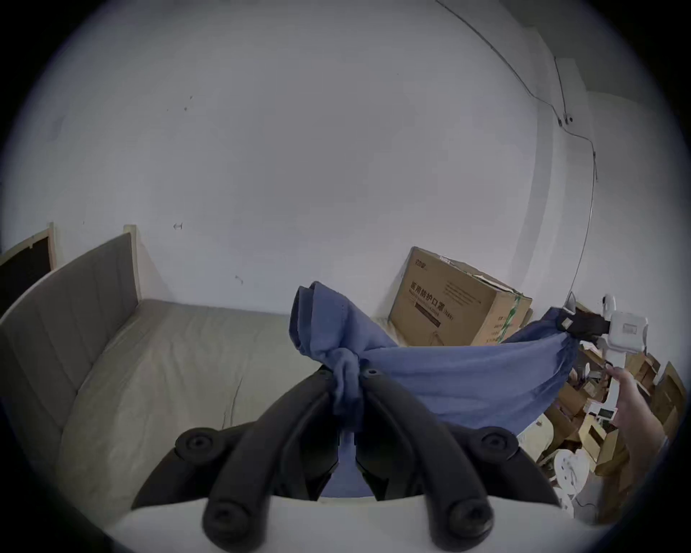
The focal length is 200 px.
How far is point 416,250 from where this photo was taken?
1166 mm

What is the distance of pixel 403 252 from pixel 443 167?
58.5 cm

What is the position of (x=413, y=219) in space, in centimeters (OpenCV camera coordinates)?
(38.8, -33.2, 110.0)

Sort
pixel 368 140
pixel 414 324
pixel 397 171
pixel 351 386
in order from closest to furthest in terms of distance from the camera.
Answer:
pixel 351 386 → pixel 368 140 → pixel 397 171 → pixel 414 324

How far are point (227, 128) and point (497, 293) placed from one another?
4.276ft

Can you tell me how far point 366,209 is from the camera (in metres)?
0.992

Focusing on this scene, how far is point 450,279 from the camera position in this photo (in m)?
0.901

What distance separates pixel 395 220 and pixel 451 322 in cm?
60.2

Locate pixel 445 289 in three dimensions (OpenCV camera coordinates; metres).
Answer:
(0.487, 0.057, 0.922)

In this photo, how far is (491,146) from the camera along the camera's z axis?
3.453 feet

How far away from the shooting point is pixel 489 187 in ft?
3.909

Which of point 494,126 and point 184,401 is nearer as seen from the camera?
point 184,401

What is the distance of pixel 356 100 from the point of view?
735 mm

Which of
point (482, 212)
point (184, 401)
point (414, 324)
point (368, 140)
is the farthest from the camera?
point (482, 212)

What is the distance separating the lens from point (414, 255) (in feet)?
3.867

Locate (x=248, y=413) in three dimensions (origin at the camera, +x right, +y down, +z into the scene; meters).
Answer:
(-0.289, 0.403, 0.477)

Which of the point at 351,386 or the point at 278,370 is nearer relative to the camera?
the point at 351,386

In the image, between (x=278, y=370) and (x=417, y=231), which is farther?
(x=417, y=231)

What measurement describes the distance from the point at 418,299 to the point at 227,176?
1132mm

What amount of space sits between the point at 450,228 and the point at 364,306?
2.507ft

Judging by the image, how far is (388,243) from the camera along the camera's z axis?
43.86 inches

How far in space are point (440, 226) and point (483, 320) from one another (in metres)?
0.694

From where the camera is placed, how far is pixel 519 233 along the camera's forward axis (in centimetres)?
153.2
